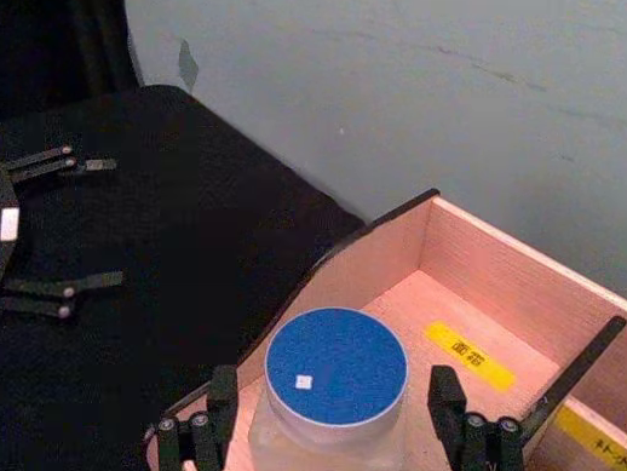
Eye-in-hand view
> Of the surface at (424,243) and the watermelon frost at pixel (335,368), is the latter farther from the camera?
no
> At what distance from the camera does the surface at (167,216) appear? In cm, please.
47.9
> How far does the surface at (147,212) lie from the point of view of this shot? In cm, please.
48.3
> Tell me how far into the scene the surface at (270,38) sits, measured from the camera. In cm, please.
48.1
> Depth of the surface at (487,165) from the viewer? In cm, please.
33.1
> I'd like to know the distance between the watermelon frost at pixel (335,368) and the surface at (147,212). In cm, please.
37.0
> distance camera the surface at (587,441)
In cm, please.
17.9
